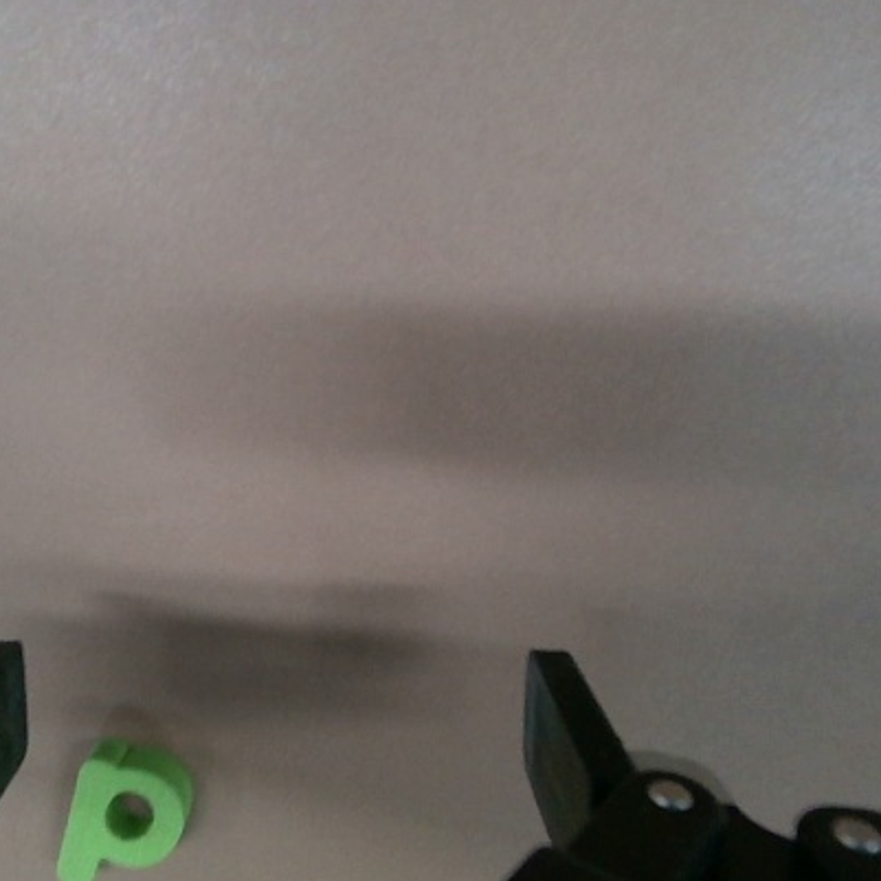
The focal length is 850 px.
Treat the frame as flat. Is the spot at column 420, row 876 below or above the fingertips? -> In the frame, the spot at column 420, row 876 is below the fingertips.
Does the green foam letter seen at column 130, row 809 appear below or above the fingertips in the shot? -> In the shot, the green foam letter seen at column 130, row 809 is below the fingertips.
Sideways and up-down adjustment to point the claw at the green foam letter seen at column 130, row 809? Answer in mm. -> Translate 34 mm to the left and 39 mm down.
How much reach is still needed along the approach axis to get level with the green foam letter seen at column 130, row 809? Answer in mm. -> Something like 21 mm.
